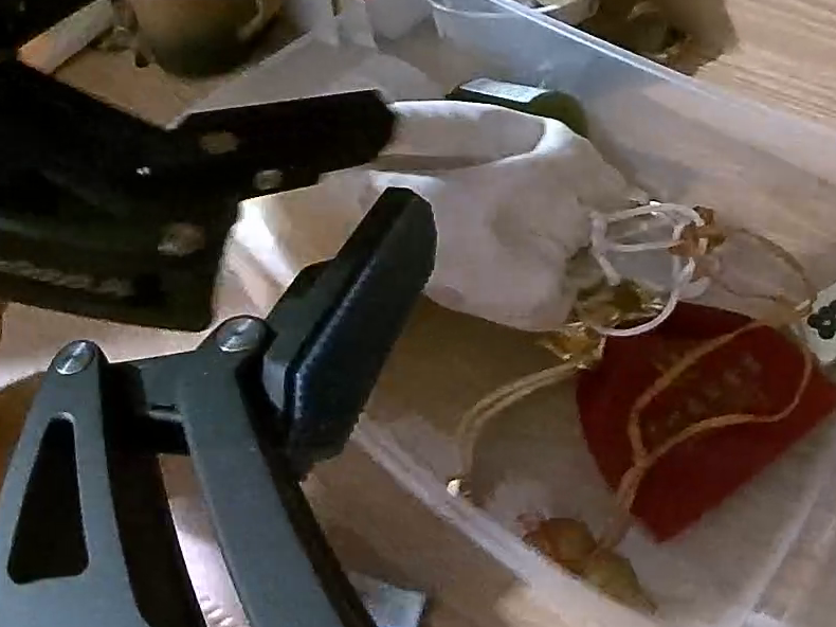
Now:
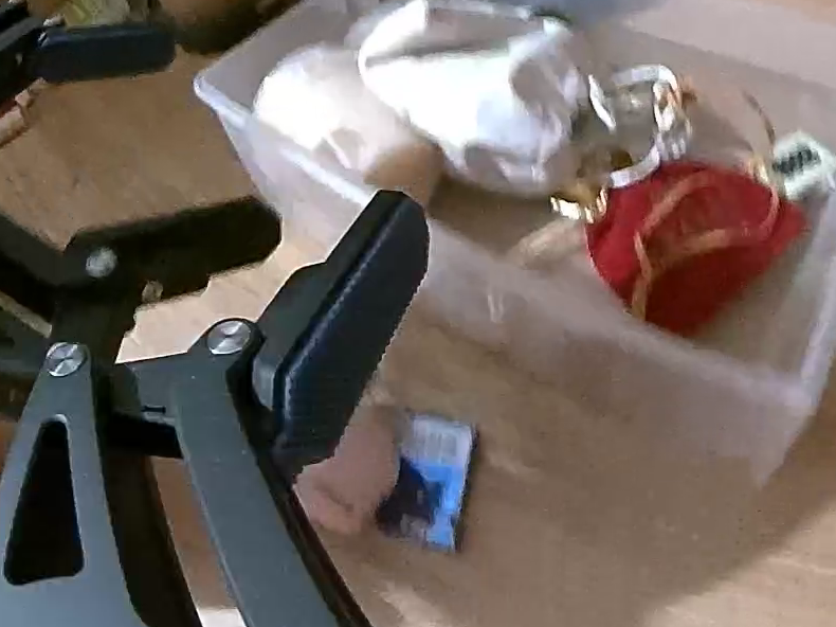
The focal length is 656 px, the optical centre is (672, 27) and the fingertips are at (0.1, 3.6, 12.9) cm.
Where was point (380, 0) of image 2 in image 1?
[376, 42]
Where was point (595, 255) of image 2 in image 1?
[584, 419]
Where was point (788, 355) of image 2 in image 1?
[803, 581]
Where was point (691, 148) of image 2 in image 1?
[711, 293]
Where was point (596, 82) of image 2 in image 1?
[600, 219]
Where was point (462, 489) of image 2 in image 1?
out of view
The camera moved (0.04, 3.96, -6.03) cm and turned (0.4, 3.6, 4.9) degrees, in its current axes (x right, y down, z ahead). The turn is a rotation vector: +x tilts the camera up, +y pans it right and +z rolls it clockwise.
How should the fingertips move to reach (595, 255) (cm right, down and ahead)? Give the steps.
Same point in image 1: (584, 419)
Lens distortion: too large to triangulate
Estimated depth ≈ 24.0 cm
Right of the camera ≈ -3.0 cm
Down from the camera ≈ 8.8 cm
From the fingertips = (right, down, depth) − fingertips = (-3.0, 8.8, 24.0) − (0.1, 3.6, 12.9) = (-3.1, 5.2, 11.1) cm
Between the fingers? no
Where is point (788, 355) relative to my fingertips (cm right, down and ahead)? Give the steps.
Same point in image 1: (803, 581)
Lens distortion: too large to triangulate
Estimated depth ≈ 21.5 cm
Right of the camera ≈ 4.2 cm
Down from the camera ≈ 12.0 cm
From the fingertips = (right, down, depth) − fingertips = (4.2, 12.0, 21.5) − (0.1, 3.6, 12.9) = (4.1, 8.4, 8.6) cm
Between the fingers? no
